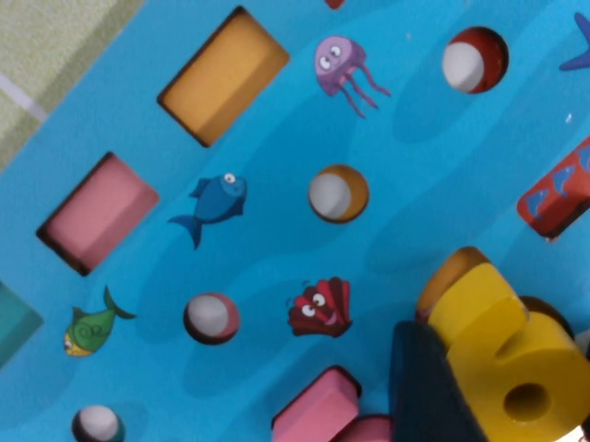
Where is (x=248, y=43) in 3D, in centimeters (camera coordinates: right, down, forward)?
(-1.0, -3.6, 11.0)

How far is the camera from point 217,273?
11.9 centimetres

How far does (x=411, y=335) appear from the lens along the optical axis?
0.105m

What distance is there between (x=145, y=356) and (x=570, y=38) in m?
0.108

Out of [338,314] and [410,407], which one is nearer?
[410,407]

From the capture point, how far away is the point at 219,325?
0.122m

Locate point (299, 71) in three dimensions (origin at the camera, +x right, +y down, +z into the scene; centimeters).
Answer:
(0.0, -3.0, 11.0)

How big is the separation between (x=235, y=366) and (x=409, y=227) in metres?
0.048

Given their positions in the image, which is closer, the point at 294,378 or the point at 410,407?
the point at 410,407

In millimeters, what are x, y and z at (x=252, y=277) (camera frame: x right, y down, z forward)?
(-10, 11, 119)

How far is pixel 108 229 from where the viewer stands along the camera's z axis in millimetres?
118

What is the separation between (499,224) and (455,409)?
4.7 centimetres

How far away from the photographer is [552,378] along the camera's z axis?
10.8 cm

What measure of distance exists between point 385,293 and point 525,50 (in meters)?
0.055

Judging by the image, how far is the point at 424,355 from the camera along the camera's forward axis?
9.6 cm

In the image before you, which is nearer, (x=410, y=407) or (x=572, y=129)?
(x=410, y=407)

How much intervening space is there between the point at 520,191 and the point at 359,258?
0.114 feet

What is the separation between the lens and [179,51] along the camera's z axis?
0.109 meters

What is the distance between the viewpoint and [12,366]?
124 mm

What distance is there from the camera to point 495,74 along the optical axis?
0.110 metres

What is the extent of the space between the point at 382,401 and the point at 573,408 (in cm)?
3.8
